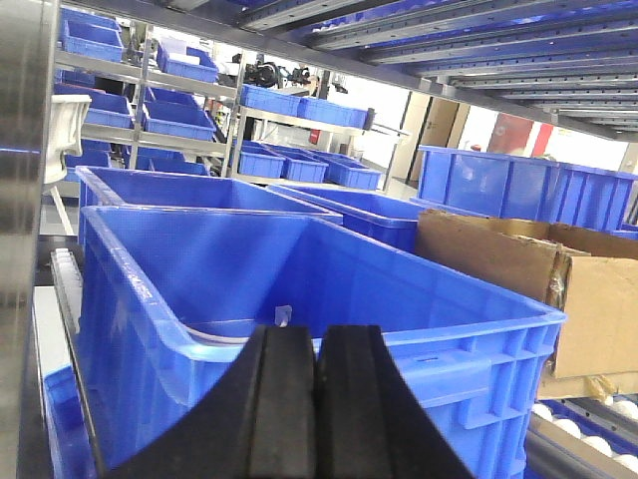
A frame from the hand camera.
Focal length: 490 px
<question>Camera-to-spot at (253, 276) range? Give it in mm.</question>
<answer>709 mm</answer>
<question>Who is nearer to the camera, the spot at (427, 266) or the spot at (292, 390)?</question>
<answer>the spot at (292, 390)</answer>
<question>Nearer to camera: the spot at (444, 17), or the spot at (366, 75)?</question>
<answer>the spot at (444, 17)</answer>
